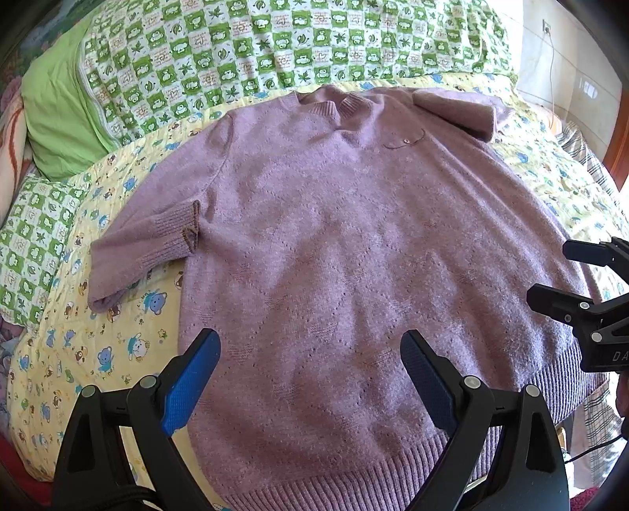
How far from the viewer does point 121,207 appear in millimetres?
325

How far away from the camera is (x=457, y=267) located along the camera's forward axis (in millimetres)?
202

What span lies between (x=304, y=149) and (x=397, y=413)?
329mm

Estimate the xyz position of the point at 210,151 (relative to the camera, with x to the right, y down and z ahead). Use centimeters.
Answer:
(-15.7, -18.0, 33.1)

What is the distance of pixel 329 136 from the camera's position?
0.32 m

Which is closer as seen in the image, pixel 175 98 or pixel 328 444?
pixel 328 444

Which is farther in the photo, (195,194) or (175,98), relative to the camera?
(175,98)

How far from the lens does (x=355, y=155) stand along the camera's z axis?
31.5 cm

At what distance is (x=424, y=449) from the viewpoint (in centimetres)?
12.7

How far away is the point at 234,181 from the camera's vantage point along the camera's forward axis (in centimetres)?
29.7

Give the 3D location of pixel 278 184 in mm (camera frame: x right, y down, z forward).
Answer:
(-38, -99, 289)

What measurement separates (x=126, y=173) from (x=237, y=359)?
16.96 inches

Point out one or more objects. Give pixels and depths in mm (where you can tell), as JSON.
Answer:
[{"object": "wall", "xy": [570, 51]}, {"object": "purple knit short-sleeved sweater", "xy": [346, 244], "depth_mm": 238}, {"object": "green-and-white checked blanket", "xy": [275, 43]}, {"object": "green pillow", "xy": [59, 118]}]

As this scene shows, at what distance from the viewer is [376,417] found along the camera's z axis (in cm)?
15.0

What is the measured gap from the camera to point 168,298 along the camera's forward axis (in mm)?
239

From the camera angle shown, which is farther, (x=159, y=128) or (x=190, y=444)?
(x=159, y=128)

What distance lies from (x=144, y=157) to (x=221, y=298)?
370 millimetres

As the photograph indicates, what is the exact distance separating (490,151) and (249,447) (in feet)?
1.54
